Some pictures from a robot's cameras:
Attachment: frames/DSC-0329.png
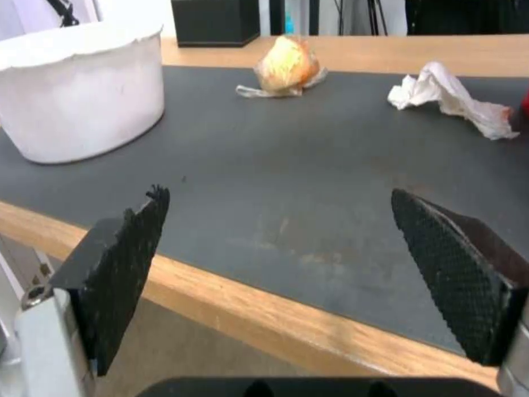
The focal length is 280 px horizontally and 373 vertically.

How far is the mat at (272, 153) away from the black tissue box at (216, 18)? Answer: 0.494 m
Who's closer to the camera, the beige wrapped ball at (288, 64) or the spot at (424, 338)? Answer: The spot at (424, 338)
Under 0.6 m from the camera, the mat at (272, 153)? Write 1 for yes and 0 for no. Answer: 1
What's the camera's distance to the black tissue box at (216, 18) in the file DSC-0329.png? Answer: 0.682 m
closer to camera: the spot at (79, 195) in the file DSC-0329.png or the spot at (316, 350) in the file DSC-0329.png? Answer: The spot at (316, 350) in the file DSC-0329.png
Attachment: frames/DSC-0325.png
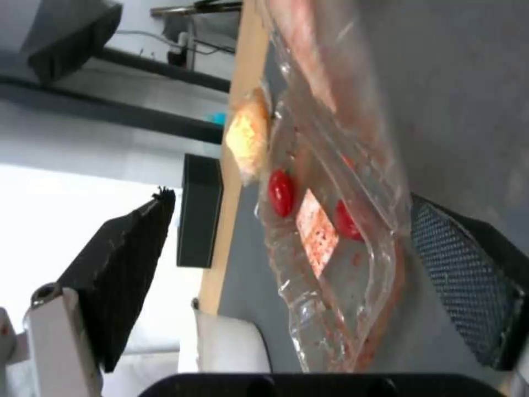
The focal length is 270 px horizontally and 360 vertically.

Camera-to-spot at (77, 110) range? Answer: 0.741 m
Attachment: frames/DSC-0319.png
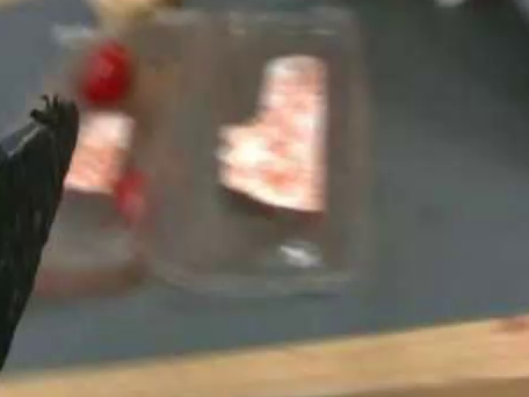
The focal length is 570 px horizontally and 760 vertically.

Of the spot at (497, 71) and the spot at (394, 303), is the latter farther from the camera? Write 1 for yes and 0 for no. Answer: 0
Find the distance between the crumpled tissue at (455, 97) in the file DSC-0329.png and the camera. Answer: 0.313 m
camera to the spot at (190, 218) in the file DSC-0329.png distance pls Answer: 0.244 m
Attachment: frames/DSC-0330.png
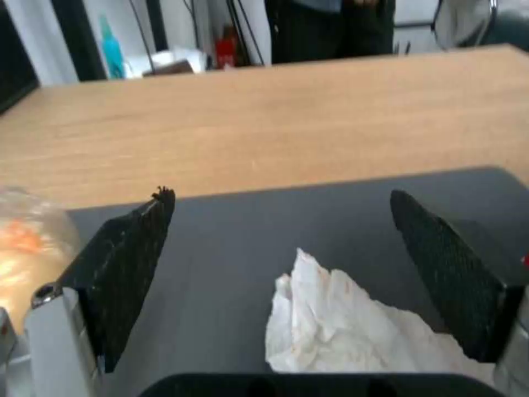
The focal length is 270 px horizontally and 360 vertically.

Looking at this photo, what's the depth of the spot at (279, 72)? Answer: 0.400 m
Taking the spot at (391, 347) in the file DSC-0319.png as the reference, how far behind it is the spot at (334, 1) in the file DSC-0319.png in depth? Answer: 0.202 m
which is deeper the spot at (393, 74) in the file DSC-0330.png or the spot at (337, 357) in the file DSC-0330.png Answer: The spot at (393, 74) in the file DSC-0330.png
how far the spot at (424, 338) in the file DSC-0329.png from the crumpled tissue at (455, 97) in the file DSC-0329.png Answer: 0.249 m
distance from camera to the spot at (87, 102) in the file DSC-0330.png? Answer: 0.366 m
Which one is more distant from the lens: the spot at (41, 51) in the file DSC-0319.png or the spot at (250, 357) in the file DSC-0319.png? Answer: The spot at (41, 51) in the file DSC-0319.png
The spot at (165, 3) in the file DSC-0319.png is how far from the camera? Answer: 0.483 m
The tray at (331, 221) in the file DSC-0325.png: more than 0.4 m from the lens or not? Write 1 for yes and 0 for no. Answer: 0
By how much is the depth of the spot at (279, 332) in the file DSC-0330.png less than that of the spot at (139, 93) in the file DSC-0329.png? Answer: 0.203 m
